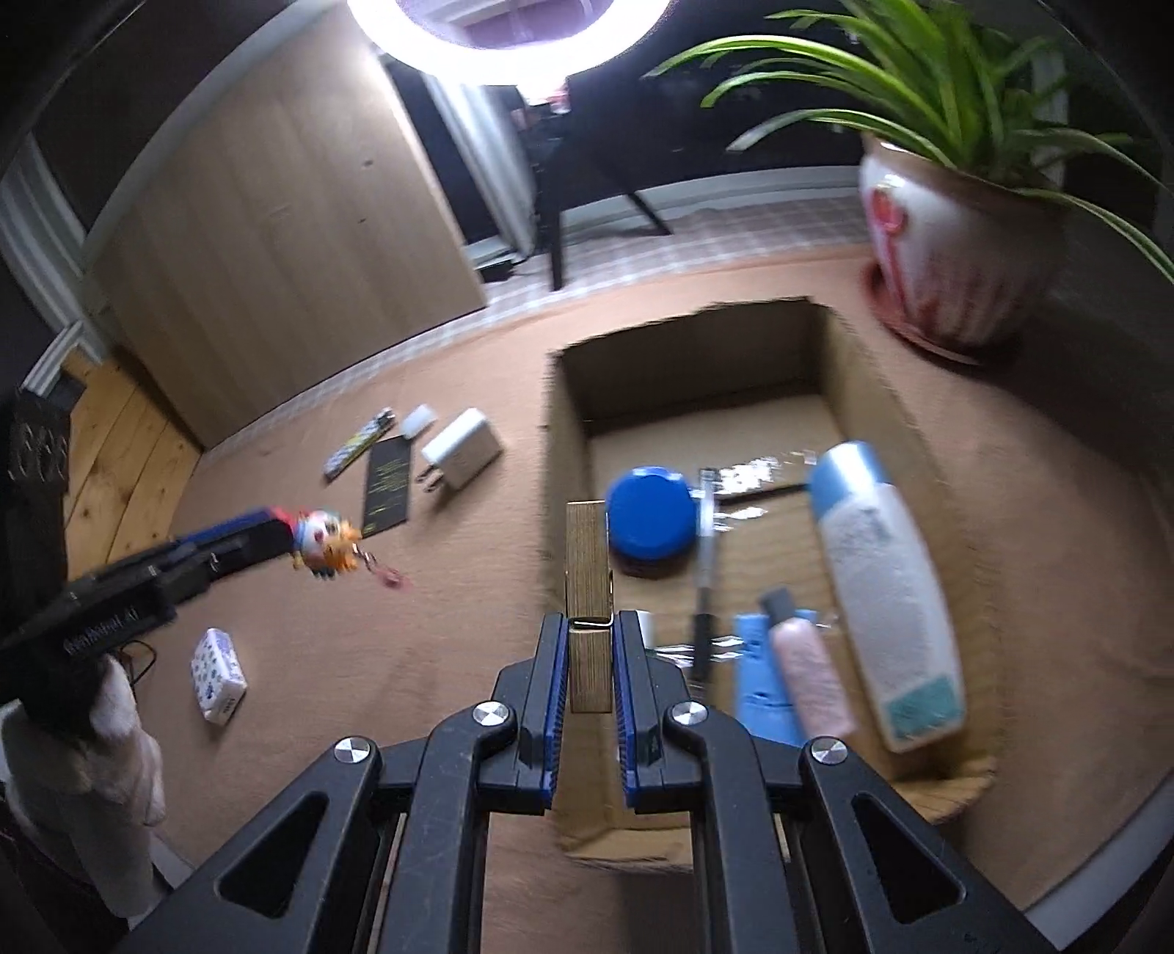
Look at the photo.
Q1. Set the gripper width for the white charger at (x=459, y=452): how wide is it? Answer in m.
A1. 0.039

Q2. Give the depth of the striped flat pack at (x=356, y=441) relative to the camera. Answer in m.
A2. 0.374

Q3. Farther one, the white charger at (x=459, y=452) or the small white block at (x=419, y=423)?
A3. small white block

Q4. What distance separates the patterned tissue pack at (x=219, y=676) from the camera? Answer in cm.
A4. 26.3

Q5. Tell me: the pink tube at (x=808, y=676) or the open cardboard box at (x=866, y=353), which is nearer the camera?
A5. pink tube

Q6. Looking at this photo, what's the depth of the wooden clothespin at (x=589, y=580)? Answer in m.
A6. 0.123

